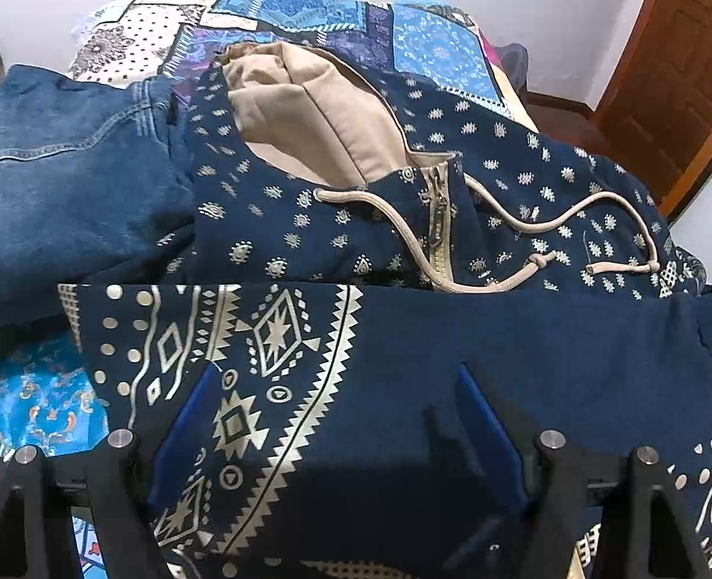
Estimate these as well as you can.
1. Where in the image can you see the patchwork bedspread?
x=312, y=26
